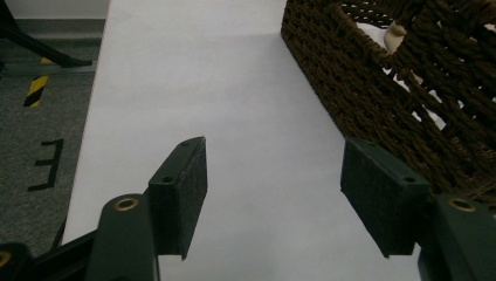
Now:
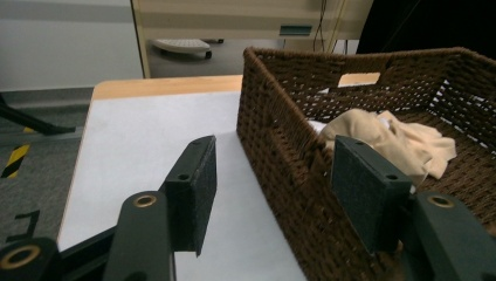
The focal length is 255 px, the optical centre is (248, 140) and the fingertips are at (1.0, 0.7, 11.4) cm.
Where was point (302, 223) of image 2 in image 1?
[377, 113]
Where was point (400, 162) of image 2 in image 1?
out of view
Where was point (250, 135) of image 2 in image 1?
[303, 27]
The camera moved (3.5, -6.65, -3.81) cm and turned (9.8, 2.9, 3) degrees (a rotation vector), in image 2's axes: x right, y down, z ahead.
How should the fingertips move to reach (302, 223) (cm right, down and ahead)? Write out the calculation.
Match in image 1: (377, 113)
Lens distortion: small
Corrected for the turn = (377, 113) rotated by (-9.8, -2.9, -3) degrees = (360, 151)
Disparity in y = 151 - 223 = -72 px
Pixels from centre = 151 - 140 = 11 px
Depth = (focal length × move down - pixels from centre × move ahead) / disparity = (255 × (-6.65) - 11 × (-3.81)) / (-72) = (-1695.75 - (-41.91)) / (-72) = -1653.84 / (-72) = 23.0 cm
Right of the camera = (x - centre x) × depth / focal length = (302 - 248) × 23.0 / 255 = 4.9 cm
Down from the camera = (y - centre y) × depth / focal length = (223 - 140) × 23.0 / 255 = 7.5 cm
Offset = (right, down, depth) - fingertips = (4.9, 7.5, 23.0) - (1.0, 0.7, 11.4) = (3.9, 6.8, 11.6) cm
Would the fingertips close on that exact spot? no
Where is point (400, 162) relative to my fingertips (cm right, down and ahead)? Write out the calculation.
Match in image 1: out of view, so can't triangulate
Estimated depth ≈ 26.9 cm
Right of the camera ≈ 16.2 cm
Down from the camera ≈ 2.3 cm
Offset = (right, down, depth) - fingertips = (16.2, 2.3, 26.9) - (1.0, 0.7, 11.4) = (15.2, 1.6, 15.5) cm
Would the fingertips close on that exact spot? no
